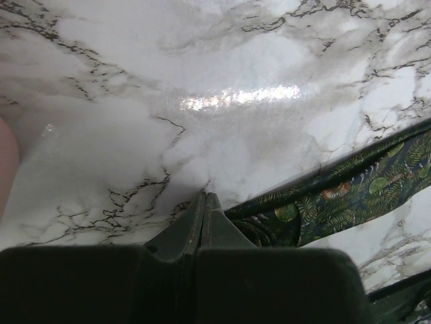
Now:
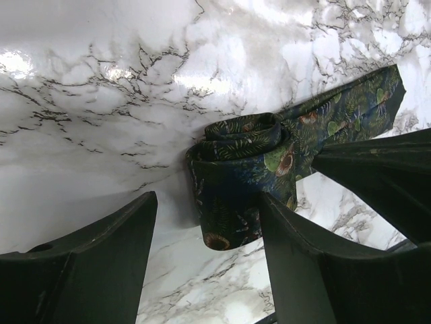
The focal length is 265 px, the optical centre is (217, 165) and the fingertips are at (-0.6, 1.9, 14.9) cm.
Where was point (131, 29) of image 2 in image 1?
[96, 180]
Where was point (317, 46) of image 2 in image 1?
[371, 101]
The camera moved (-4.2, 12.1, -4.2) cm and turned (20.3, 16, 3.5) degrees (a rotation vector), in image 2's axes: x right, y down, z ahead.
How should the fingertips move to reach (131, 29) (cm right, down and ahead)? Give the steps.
Match in image 1: (96, 180)
Lens distortion: small
Without the rotation = (96, 180) rotated by (-20.3, -16, -3.5) degrees = (-26, 309)
Shift in y = 309 - 29 = 280 px
Pixels from centre = 309 - 165 = 144 px
Depth = (focal length · move down - pixels from centre · move ahead) / shift = (265 · 12.1 - 144 · (-4.2)) / 280 = (3206.5 - (-604.8)) / 280 = 3811.3 / 280 = 13.6 cm
Right of the camera = (x - centre x) · depth / focal length = (131 - 217) · 13.6 / 265 = -4.4 cm
Down from the camera = (y - centre y) · depth / focal length = (29 - 165) · 13.6 / 265 = -7.0 cm
From the fingertips = (right, down, depth) - fingertips = (-4.4, -7.0, 13.6) - (-0.6, 1.9, 14.9) = (-3.8, -8.9, -1.3) cm
Between the fingers? no
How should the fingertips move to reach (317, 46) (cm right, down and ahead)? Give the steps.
Match in image 1: (371, 101)
Lens distortion: small
Without the rotation = (371, 101) rotated by (-20.3, -16, -3.5) degrees = (280, 192)
Shift in y = 192 - 46 = 146 px
Pixels from centre = 192 - 165 = 27 px
Depth = (focal length · move down - pixels from centre · move ahead) / shift = (265 · 12.1 - 27 · (-4.2)) / 146 = (3206.5 - (-113.4)) / 146 = 3319.9 / 146 = 22.7 cm
Right of the camera = (x - centre x) · depth / focal length = (317 - 217) · 22.7 / 265 = 8.6 cm
Down from the camera = (y - centre y) · depth / focal length = (46 - 165) · 22.7 / 265 = -10.2 cm
From the fingertips = (right, down, depth) - fingertips = (8.6, -10.2, 22.7) - (-0.6, 1.9, 14.9) = (9.2, -12.1, 7.8) cm
Between the fingers? no
